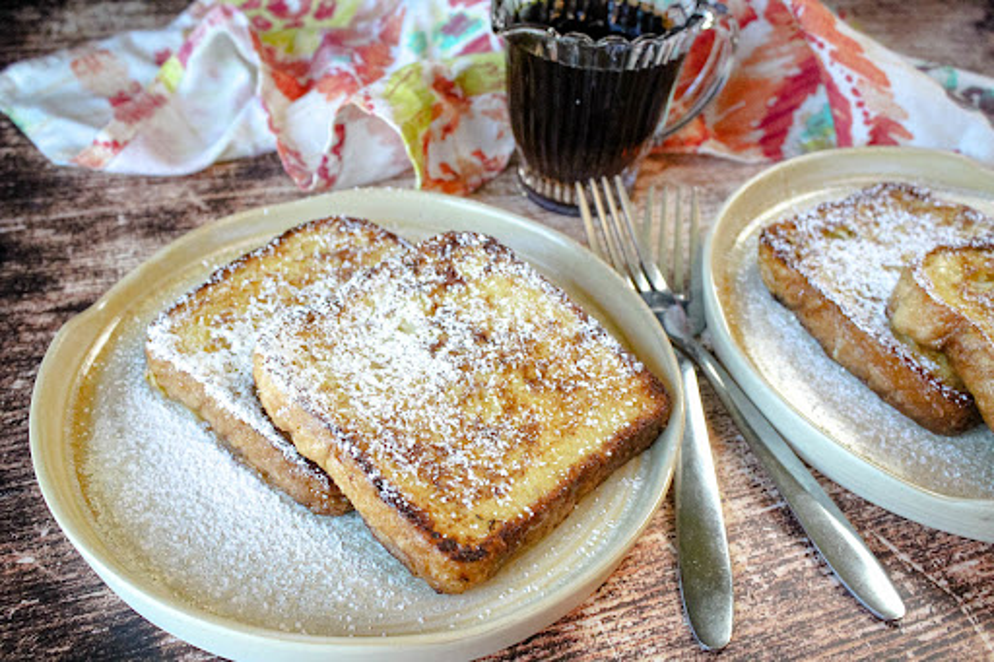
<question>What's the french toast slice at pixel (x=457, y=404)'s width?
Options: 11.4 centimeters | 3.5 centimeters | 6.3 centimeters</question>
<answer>11.4 centimeters</answer>
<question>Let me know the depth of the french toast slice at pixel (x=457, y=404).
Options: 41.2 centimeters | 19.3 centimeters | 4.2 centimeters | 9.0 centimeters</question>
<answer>41.2 centimeters</answer>
